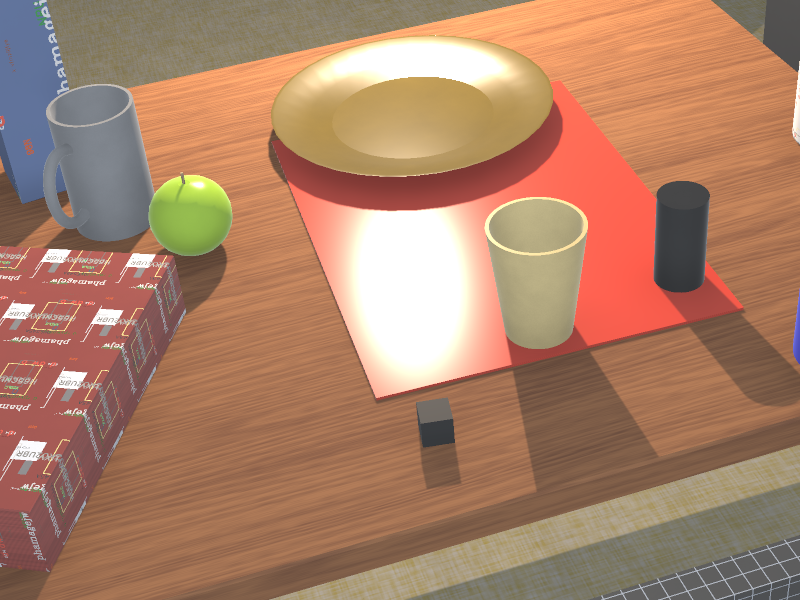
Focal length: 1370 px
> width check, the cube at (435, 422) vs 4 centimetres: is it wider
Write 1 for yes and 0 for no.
0
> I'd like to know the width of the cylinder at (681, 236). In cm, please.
Roughly 4 centimetres.
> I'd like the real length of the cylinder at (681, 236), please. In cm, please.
I'd put the cylinder at (681, 236) at 9 centimetres.
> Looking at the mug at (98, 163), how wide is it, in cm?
The mug at (98, 163): about 9 centimetres.
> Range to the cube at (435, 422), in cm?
Roughly 93 centimetres from the viewpoint.
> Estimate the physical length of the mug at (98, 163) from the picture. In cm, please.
I'd put the mug at (98, 163) at 13 centimetres.
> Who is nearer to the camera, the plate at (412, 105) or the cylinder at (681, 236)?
The cylinder sits closer.
